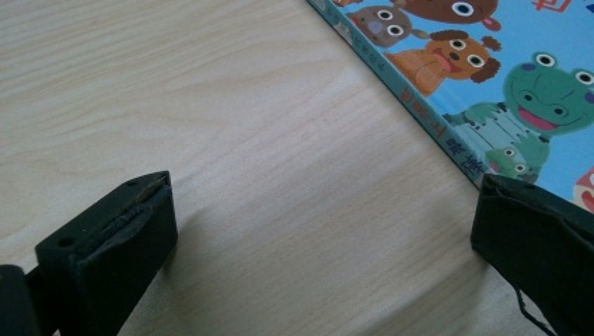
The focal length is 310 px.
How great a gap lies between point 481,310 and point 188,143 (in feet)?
0.36

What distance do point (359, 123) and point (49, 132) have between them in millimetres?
119

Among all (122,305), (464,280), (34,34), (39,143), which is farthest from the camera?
(34,34)

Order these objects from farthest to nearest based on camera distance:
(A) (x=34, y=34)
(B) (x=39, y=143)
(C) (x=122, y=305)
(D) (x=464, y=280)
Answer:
(A) (x=34, y=34) > (B) (x=39, y=143) > (D) (x=464, y=280) > (C) (x=122, y=305)

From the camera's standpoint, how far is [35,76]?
5.07 inches

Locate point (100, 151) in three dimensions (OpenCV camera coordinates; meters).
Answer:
(-0.073, -0.006, 0.112)

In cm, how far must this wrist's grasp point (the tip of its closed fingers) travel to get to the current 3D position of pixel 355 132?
2.4

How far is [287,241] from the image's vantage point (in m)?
0.10

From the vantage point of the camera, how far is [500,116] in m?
0.11

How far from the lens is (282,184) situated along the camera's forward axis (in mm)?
105

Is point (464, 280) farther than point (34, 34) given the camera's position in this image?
No

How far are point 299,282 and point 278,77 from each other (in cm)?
8.0

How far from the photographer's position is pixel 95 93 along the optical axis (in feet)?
0.41

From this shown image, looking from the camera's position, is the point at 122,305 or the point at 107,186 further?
the point at 107,186

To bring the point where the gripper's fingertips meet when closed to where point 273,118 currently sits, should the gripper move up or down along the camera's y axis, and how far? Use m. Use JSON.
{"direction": "up", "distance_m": 0.027}

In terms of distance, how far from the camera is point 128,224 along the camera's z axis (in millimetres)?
66

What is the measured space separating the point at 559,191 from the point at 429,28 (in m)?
0.08

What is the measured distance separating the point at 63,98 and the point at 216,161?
73mm

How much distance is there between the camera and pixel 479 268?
0.09 metres

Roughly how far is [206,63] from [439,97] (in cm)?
9.5

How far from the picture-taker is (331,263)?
0.09 metres

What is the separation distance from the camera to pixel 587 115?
11.0 cm

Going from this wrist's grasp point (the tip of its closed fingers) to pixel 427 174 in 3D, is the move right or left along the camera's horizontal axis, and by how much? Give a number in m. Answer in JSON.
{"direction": "right", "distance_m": 0.036}

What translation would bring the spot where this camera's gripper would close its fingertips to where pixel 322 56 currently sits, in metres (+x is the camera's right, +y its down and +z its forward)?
(0.002, -0.055, 0.017)

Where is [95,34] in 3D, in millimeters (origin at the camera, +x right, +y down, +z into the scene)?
(-93, -62, 140)

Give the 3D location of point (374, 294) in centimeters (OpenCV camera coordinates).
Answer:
(2.3, 3.7, 8.9)

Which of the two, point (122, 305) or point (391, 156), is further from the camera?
point (391, 156)
